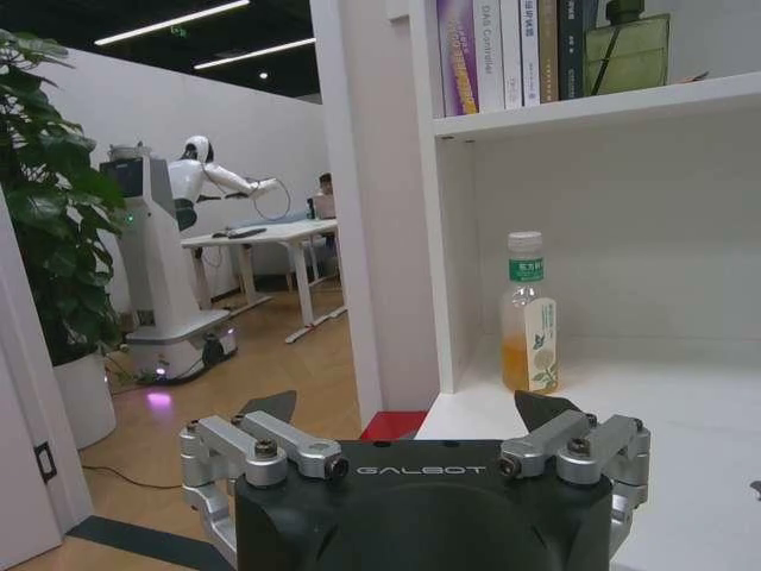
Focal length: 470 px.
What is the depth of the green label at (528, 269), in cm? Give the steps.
Actual size ≈ 3.9 cm
Endpoints: (509, 271), (542, 269)
Apparent size = √((542 − 509)² + (271 − 269)²) = 33 px
Depth = focal length × actual size ÷ apparent size = 470 × 3.9 ÷ 33 = 55.5 cm
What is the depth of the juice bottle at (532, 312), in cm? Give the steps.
Actual size ≈ 6.5 cm
Endpoints: (500, 313), (555, 312)
Apparent size = √((555 − 500)² + (313 − 312)²) = 55 px
Depth = focal length × actual size ÷ apparent size = 470 × 6.5 ÷ 55 = 55.5 cm
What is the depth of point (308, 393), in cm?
242.2
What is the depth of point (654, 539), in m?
0.338
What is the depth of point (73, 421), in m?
2.059
